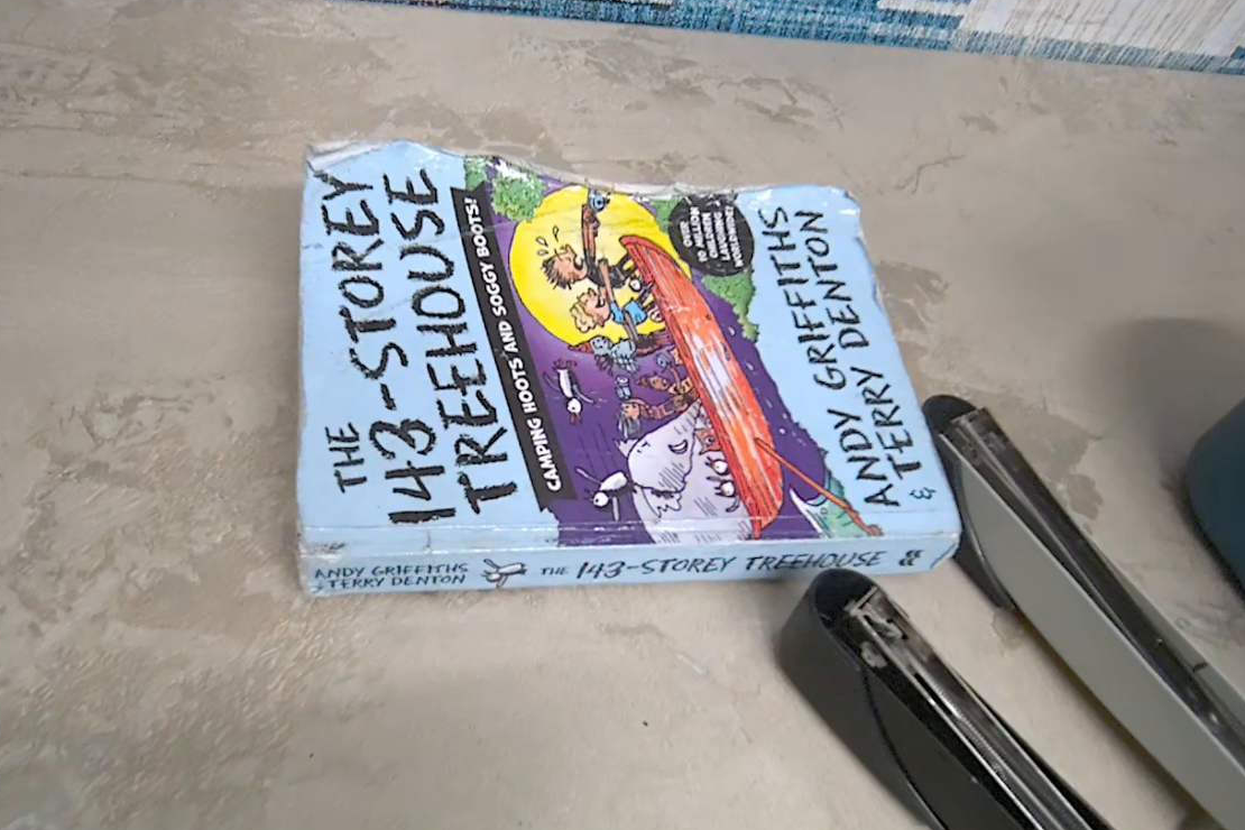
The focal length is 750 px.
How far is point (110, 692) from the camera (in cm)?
18.2
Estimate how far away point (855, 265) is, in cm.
26.8
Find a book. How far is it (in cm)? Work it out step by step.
Position in the image: (610, 393)
Edges: (303, 370), (897, 351)
Size in the image = sqrt((897 - 303)**2 + (370 - 351)**2) = 594 px
True size ~ 19.3 cm
Distance = focal length * true size / size in the image = 750 * 19.3 / 594 = 24.4 cm
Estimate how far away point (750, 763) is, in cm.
20.3
